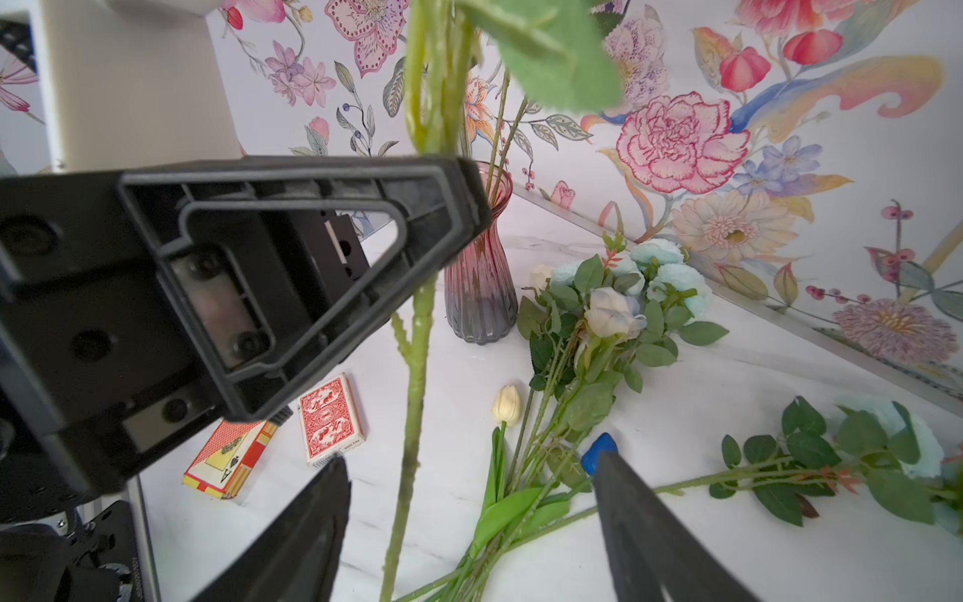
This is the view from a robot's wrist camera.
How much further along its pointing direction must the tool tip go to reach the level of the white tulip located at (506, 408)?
23.3 centimetres
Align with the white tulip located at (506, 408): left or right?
right
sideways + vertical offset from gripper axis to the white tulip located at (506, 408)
right by 3.9 centimetres / down by 20.6 centimetres
